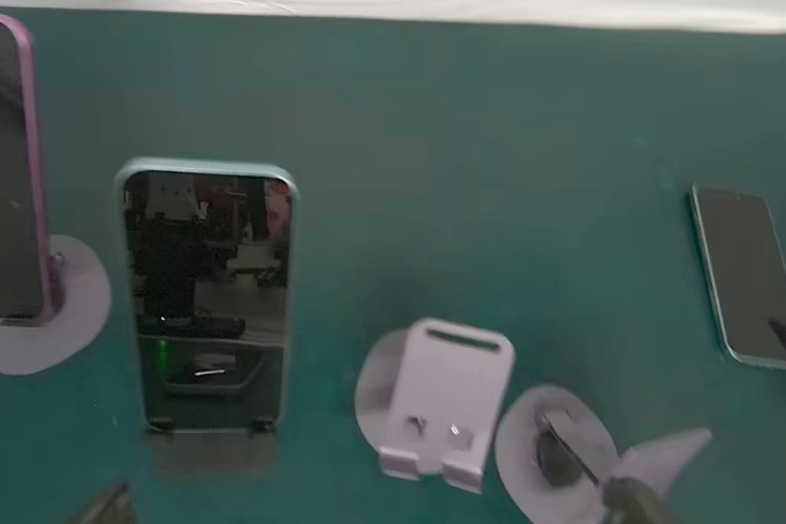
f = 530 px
> Using clock directions with 12 straight ahead, is the teal-edged phone nearer 3 o'clock or 9 o'clock for someone in front of the camera facing it?
3 o'clock
> With the camera turning leftward, would whatever is at the centre of the current view leave the shot earlier or later than the teal-edged phone?
earlier
